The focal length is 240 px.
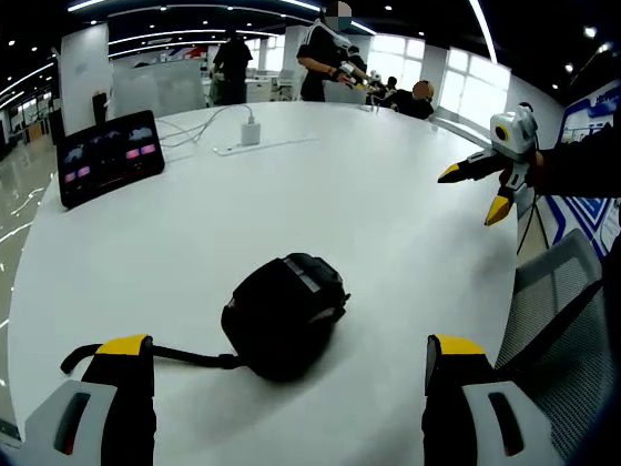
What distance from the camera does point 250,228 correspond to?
0.295m

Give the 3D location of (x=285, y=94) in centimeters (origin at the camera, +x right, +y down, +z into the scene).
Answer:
(-56.7, -336.1, 497.8)

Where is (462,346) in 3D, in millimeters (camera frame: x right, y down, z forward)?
(70, 52, 81)

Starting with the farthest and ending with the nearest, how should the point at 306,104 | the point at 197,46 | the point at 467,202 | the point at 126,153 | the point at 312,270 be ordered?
the point at 197,46
the point at 306,104
the point at 467,202
the point at 126,153
the point at 312,270

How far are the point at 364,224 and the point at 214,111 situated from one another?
0.844 metres

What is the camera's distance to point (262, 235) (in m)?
0.287

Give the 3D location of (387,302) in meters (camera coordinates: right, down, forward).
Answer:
(0.084, 0.075, 0.238)

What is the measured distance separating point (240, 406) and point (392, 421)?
125 millimetres

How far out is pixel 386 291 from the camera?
249mm

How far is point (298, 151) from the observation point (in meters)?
0.533

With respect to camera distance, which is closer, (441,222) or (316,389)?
(316,389)

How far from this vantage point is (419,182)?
1.668 ft

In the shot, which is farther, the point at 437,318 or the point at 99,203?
the point at 99,203

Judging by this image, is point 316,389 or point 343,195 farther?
point 343,195

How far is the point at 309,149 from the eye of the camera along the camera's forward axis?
558 mm

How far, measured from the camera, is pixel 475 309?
0.237 meters

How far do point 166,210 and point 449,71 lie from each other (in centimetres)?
602.7

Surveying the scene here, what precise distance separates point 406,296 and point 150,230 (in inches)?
13.11

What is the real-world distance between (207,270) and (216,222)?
0.273ft

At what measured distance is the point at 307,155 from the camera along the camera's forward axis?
51.7 centimetres

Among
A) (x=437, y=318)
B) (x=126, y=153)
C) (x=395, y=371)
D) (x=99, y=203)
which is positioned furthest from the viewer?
(x=126, y=153)

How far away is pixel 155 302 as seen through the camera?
187 mm

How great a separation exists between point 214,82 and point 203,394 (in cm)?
309.8
